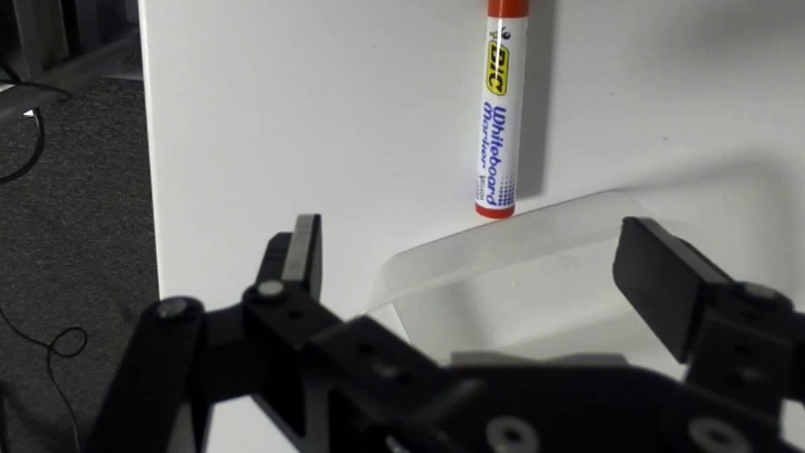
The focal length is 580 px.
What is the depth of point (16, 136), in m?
1.223
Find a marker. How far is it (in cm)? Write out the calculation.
Location: (505, 69)
Opposite edges: (485, 68), (524, 70)
Size in pixels = sqrt((524 - 485)^2 + (70 - 68)^2) = 39 px
Real size: about 1.7 cm
Depth = focal length * real size / size in pixels = 580 * 1.7 / 39 = 25.3 cm
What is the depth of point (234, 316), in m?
0.116
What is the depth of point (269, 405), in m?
0.117
